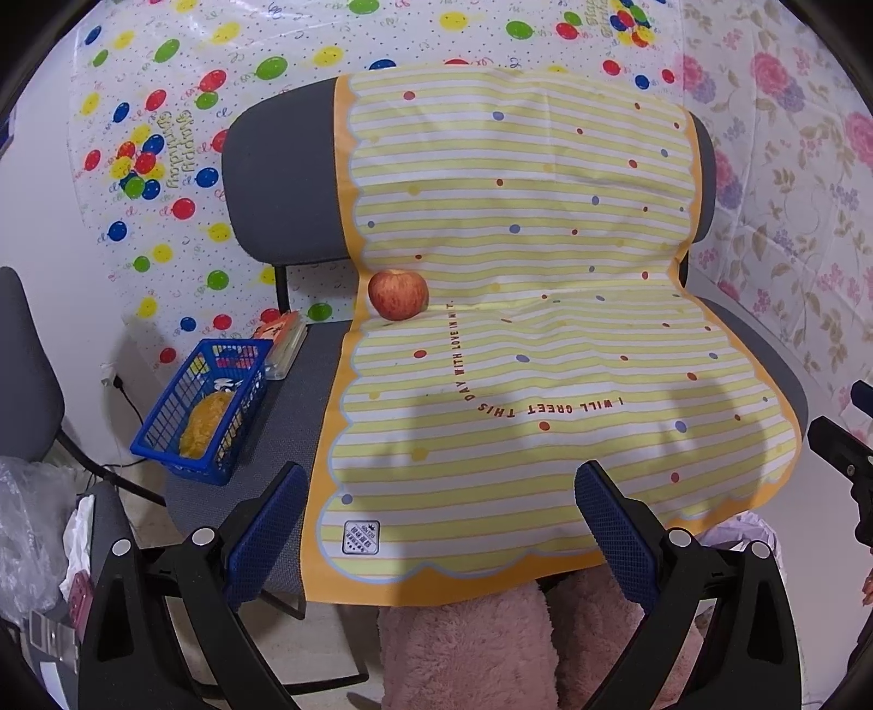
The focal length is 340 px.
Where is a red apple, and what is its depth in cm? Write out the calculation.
Position in the image: (398, 294)
Opposite edges: (369, 294), (428, 294)
Size in pixels = 428 - 369 = 59 px
Actual size ≈ 8.0 cm
Depth = focal length × actual size / size in pixels = 340 × 8.0 / 59 = 46.1 cm
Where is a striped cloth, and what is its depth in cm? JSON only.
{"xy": [544, 200], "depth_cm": 40.2}
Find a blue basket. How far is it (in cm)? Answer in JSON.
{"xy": [238, 361], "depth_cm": 34.9}
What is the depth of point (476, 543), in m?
0.225
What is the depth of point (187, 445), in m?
0.273
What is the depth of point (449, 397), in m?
0.330
